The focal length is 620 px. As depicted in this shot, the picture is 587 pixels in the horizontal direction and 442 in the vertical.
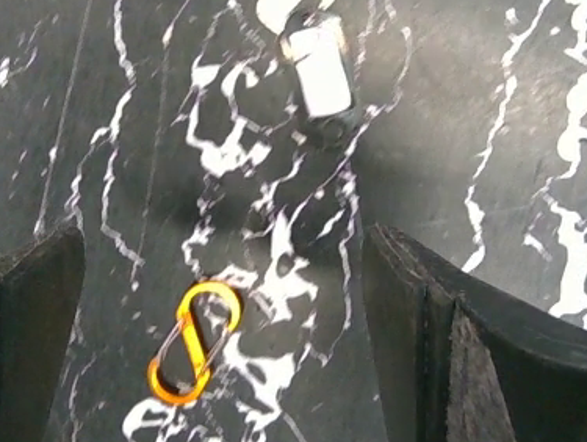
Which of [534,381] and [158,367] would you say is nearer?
[534,381]

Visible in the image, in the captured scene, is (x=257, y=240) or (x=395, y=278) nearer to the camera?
(x=395, y=278)

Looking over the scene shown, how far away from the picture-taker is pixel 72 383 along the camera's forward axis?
244 mm

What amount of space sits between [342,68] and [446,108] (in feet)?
0.125

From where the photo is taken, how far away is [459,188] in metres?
0.214

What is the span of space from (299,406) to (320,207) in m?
0.075

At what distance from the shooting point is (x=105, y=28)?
216mm

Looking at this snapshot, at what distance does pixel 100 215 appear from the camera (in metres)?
0.230

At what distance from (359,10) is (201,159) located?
7.6cm

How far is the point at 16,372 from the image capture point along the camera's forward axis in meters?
0.102

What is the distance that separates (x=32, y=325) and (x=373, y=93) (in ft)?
0.462

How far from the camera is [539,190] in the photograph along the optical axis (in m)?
0.212

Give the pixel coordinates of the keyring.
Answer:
(194, 342)

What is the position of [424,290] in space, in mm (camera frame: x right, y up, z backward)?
(21, -11, -102)

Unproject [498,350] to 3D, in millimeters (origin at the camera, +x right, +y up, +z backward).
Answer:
(24, -15, -76)

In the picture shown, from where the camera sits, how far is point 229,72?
0.705 ft

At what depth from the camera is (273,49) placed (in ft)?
0.694

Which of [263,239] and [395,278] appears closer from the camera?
[395,278]
